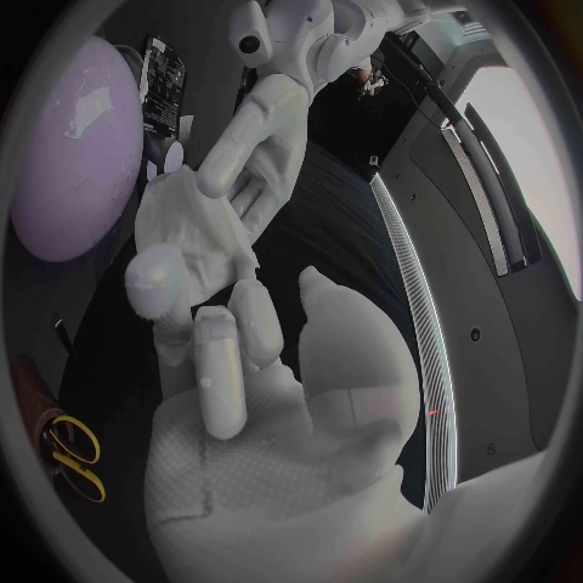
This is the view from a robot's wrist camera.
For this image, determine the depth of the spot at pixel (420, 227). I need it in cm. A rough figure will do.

125 cm

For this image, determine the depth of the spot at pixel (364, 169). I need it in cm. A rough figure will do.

214 cm

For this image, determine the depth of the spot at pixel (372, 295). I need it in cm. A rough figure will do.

107 cm

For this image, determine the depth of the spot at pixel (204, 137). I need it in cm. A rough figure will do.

39 cm

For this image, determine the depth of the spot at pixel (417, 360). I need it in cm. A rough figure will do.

99 cm

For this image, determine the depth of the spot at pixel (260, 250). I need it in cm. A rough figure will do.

81 cm

